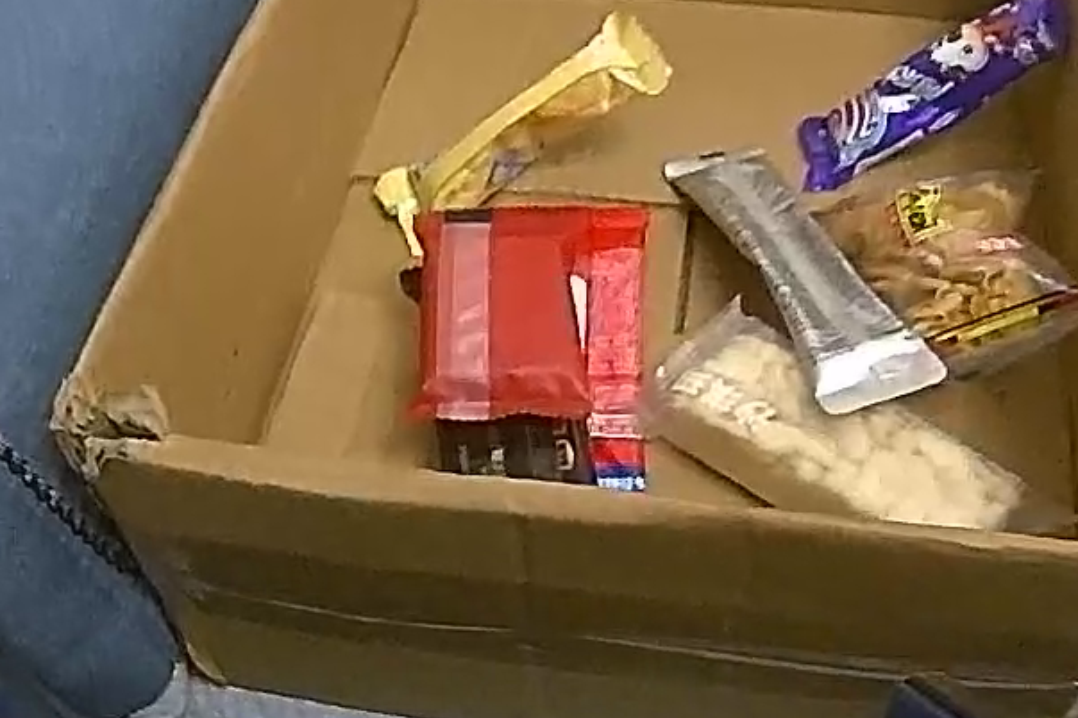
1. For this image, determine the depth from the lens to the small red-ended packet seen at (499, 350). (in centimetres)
40.1 centimetres
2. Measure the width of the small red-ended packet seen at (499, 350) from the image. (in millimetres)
48 millimetres
